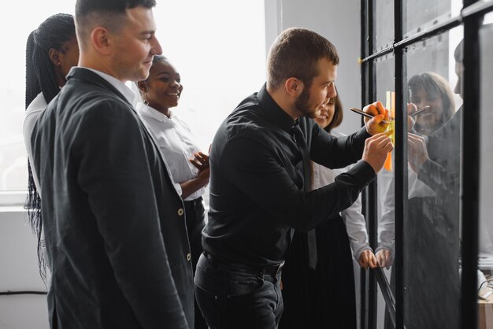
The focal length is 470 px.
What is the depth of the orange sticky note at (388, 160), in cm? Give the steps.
Endpoints: (390, 151), (387, 171)
Actual size ≈ 5.2 cm
Apparent size = √((390 - 387)² + (171 - 151)²) = 20 px
Depth = focal length × actual size / apparent size = 470 × 5.2 / 20 = 122.2 cm
